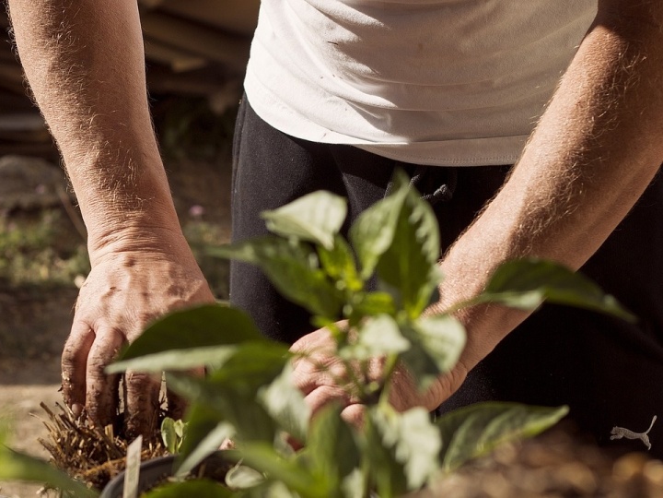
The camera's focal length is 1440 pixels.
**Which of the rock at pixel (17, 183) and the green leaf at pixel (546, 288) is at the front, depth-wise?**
The green leaf

